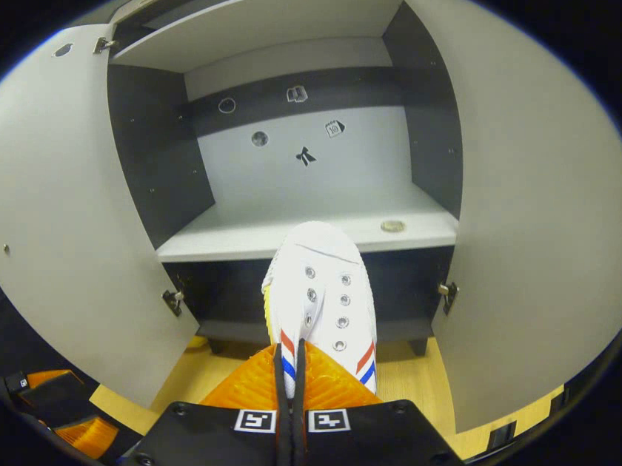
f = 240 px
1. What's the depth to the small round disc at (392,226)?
It's 31.0 cm away.
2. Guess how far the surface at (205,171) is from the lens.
Roughly 53.0 cm from the viewpoint.
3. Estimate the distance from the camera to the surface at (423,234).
Estimated at 27.9 cm.
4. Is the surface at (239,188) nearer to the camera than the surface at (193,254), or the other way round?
Closer: the surface at (193,254)
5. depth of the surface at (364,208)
39.8 cm or so.
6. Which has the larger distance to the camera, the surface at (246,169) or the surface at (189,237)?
The surface at (246,169) is further.
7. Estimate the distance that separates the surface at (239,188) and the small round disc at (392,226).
Just about 39.1 cm.
